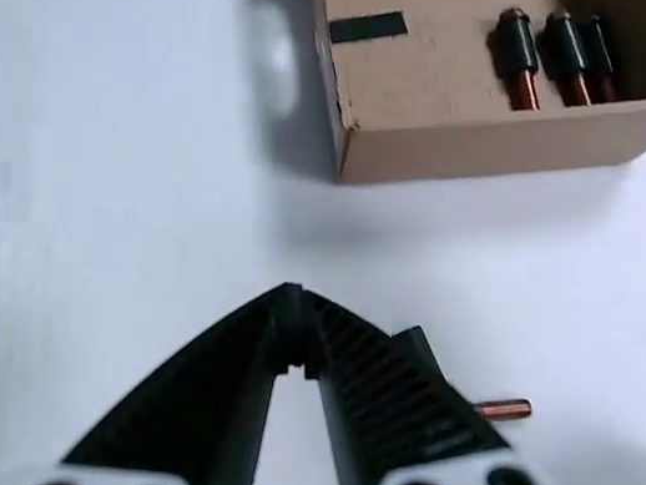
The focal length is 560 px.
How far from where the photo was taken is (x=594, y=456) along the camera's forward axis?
274 mm

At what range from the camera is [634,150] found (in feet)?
1.03

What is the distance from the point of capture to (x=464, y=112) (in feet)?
1.12

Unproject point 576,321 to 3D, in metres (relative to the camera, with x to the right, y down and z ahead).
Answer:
(0.135, 0.042, 0.299)

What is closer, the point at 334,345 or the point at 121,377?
the point at 334,345

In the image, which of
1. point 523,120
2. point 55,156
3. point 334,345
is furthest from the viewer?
point 55,156

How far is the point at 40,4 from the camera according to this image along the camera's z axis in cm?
35.4

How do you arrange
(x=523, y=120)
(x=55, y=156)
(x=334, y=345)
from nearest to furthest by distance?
(x=334, y=345)
(x=523, y=120)
(x=55, y=156)

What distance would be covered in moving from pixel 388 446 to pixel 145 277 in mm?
234

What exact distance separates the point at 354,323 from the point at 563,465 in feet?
0.68

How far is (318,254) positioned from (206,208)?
6.7 centimetres

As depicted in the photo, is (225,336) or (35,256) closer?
(225,336)

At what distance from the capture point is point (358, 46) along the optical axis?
1.165ft

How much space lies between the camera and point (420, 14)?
36.6 centimetres

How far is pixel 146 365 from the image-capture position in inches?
11.01

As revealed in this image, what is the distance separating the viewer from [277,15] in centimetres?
36.2

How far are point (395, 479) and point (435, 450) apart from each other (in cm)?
1.0

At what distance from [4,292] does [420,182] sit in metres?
0.23

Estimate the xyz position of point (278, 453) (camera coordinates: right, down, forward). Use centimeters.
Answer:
(-2.1, 9.8, 26.8)

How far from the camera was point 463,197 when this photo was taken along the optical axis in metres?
0.32

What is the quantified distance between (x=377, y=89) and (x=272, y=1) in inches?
3.72

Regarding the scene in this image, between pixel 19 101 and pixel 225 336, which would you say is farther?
pixel 19 101

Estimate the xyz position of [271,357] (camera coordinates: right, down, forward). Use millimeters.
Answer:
(-11, 24, 118)
